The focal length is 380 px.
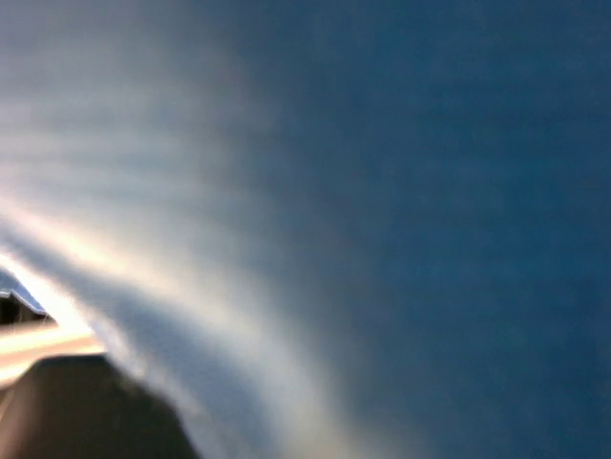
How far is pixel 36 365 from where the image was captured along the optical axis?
0.034 m

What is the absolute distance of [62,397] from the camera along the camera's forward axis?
32mm

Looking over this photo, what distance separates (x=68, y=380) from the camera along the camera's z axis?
0.032 metres

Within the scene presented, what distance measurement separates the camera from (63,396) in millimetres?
32
